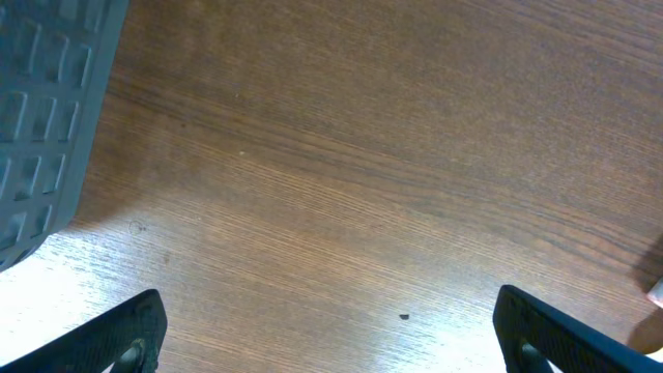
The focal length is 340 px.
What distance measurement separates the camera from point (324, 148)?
0.278 meters

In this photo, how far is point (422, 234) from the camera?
0.941 feet

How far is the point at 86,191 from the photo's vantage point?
0.276 m

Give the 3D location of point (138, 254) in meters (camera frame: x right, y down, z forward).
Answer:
(-0.164, 0.057, 0.283)

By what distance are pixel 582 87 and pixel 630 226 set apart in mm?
129

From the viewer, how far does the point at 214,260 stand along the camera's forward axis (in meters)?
0.285

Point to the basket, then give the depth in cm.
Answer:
[41, 124], 20.2 cm

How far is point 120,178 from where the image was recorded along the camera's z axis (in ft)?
0.904

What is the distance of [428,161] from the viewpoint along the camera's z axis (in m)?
0.281

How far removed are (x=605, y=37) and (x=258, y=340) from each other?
1.271 ft

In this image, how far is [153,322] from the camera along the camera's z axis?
0.090 metres

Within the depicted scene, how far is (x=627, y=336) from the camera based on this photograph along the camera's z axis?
301 mm

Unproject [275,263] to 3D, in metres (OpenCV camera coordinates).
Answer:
(-0.048, 0.065, 0.286)

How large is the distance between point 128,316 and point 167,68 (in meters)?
0.242

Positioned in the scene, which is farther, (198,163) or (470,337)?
(470,337)

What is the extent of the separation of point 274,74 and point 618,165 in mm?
302
